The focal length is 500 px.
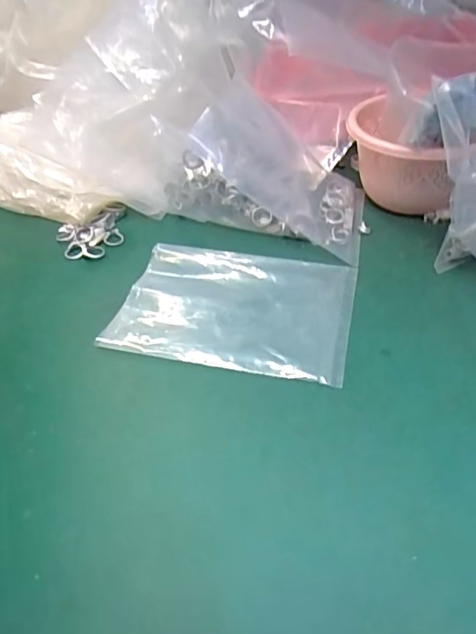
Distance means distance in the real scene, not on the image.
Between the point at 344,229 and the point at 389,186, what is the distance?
0.202 feet

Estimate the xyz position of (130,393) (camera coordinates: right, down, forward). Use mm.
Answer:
(-79, 56, 370)

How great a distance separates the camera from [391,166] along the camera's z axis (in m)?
0.477

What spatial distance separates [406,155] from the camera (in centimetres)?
45.9

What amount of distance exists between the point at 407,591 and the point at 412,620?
0.044ft

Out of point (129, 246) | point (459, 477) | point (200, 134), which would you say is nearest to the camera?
point (459, 477)

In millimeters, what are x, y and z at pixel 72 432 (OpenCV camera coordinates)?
(-115, 80, 351)

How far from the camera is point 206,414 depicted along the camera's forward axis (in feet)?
1.158

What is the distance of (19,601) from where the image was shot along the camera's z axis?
0.895 ft

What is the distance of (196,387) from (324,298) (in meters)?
0.137

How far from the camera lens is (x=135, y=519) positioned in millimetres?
305

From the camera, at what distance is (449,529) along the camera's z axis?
28.7cm

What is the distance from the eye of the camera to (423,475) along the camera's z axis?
1.033ft

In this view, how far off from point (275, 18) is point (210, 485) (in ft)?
1.535

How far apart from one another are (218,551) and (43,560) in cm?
10.0

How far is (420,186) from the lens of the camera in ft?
1.588

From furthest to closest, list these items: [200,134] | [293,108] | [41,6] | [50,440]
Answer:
[41,6] > [293,108] > [200,134] > [50,440]

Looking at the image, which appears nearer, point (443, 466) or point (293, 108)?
point (443, 466)

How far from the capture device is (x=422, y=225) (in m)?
0.516

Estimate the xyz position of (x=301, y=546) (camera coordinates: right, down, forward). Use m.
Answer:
(0.036, 0.130, 0.287)

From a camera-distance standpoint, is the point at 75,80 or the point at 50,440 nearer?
the point at 50,440

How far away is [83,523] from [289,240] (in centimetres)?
32.0

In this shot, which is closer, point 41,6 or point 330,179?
point 330,179
